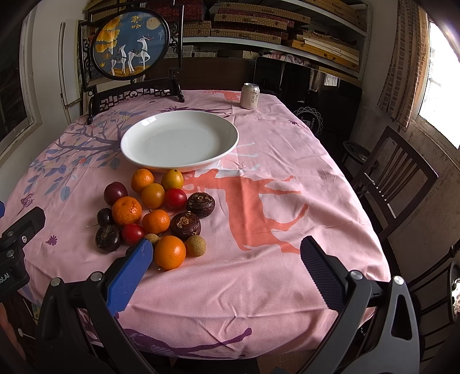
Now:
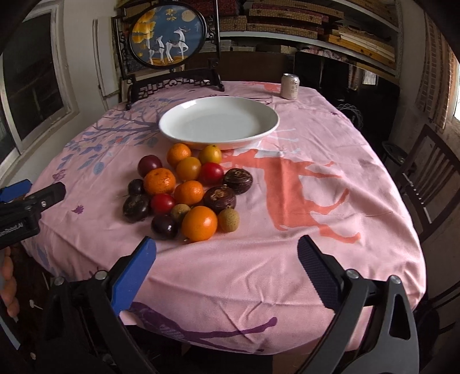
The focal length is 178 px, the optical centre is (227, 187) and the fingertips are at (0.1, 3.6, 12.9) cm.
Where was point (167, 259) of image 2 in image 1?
[146, 288]
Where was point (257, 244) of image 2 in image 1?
[224, 267]
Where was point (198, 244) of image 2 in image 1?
[171, 272]
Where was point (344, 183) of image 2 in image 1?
[303, 198]
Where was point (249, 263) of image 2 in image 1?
[220, 284]
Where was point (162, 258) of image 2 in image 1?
[142, 288]
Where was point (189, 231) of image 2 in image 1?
[161, 261]
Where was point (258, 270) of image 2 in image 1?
[228, 290]
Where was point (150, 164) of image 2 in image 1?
[115, 192]
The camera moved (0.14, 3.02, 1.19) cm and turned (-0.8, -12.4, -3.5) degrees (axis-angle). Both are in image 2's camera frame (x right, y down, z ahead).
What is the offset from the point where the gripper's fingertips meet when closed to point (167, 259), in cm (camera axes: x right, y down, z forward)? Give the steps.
In image 1: (146, 288)
Lens distortion: too large to triangulate
Depth ≈ 16.4 cm
Right of the camera ≈ -6.2 cm
Down from the camera ≈ 7.3 cm
Offset = (right, down, depth) − fingertips = (-6.2, 7.3, 16.4) − (0.1, 3.6, 12.9) = (-6.3, 3.7, 3.5) cm
Between the fingers? no
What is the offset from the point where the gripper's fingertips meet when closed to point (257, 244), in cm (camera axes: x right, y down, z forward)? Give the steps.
In image 1: (224, 267)
Lens distortion: too large to triangulate
Depth ≈ 17.5 cm
Right of the camera ≈ 3.1 cm
Down from the camera ≈ 5.9 cm
Offset = (right, down, depth) − fingertips = (3.1, 5.9, 17.5) − (0.1, 3.6, 12.9) = (3.0, 2.3, 4.6) cm
Between the fingers? no
